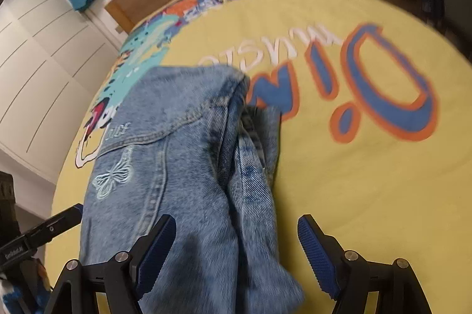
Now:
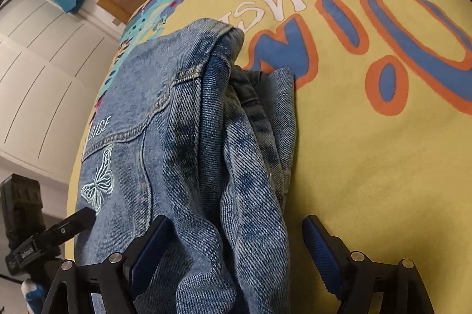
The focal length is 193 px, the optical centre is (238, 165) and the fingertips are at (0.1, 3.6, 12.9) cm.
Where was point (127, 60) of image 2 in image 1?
[147, 78]
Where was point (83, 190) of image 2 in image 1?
[95, 180]
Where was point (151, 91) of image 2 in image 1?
[173, 108]
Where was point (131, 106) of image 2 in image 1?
[150, 117]
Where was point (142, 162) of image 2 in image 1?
[164, 158]
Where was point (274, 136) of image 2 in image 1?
[263, 152]
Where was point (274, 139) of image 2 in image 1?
[264, 155]
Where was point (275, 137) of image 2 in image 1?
[264, 153]
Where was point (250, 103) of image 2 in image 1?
[249, 129]
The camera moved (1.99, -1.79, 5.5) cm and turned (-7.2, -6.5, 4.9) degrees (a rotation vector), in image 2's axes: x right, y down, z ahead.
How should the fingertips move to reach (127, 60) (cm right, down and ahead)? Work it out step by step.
Same point in image 1: (147, 78)
Lens distortion: too large to triangulate
Depth ≈ 16.7 cm
Right of the camera ≈ -12.5 cm
Down from the camera ≈ -11.8 cm
Offset = (right, down, depth) - fingertips = (-12.5, -11.8, 16.7) - (0.1, 3.6, 12.9) = (-12.6, -15.4, 3.8) cm
Between the fingers? no
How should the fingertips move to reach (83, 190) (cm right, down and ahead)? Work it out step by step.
Same point in image 1: (95, 180)
Lens distortion: too large to triangulate
Depth ≈ 14.4 cm
Right of the camera ≈ -15.4 cm
Down from the camera ≈ 2.5 cm
Offset = (right, down, depth) - fingertips = (-15.4, 2.5, 14.4) - (0.1, 3.6, 12.9) = (-15.5, -1.1, 1.5) cm
Between the fingers? no
